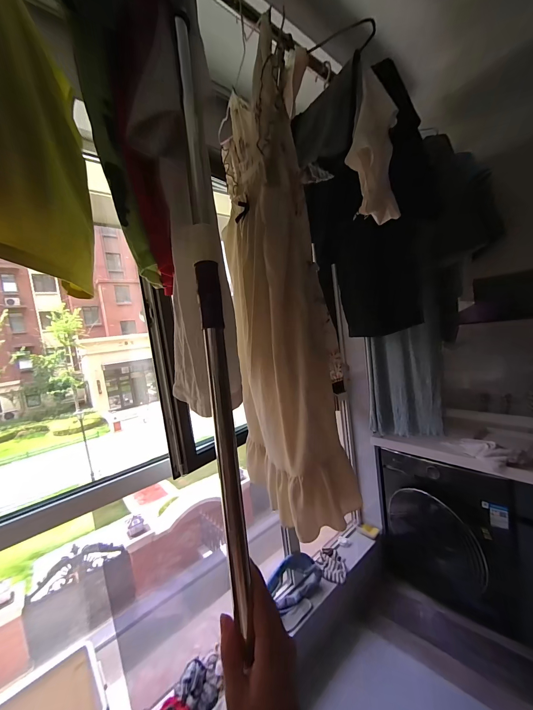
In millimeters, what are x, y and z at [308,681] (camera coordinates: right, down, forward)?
(198, 1544, 1308)

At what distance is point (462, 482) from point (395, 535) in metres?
0.510

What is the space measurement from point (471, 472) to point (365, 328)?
0.915 meters

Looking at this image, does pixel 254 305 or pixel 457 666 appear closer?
pixel 254 305

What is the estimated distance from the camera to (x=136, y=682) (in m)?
1.108

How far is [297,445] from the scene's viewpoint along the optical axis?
58.1 centimetres

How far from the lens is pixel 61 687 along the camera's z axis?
2.779 feet

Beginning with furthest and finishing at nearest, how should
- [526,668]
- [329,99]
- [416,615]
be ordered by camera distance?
[416,615]
[526,668]
[329,99]

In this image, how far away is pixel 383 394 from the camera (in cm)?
112.6

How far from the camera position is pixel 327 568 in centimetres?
152.5

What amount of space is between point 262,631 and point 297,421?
34.3 cm

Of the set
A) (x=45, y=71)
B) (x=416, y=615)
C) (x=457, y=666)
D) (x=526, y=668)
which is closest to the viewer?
(x=45, y=71)

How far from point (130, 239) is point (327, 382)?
1.425 ft

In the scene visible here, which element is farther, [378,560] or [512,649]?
[378,560]

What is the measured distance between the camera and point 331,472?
22.66 inches

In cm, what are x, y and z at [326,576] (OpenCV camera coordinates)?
(32.0, 118.6, 148.2)

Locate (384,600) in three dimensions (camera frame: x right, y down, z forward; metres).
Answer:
(0.632, 1.324, 1.487)

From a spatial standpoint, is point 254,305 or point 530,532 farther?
point 530,532

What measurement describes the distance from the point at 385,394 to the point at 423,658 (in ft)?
4.411

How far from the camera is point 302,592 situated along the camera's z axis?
1.409 meters

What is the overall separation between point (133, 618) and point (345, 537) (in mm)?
1227

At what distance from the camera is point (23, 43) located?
1.323 feet

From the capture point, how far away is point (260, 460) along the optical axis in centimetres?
77.8
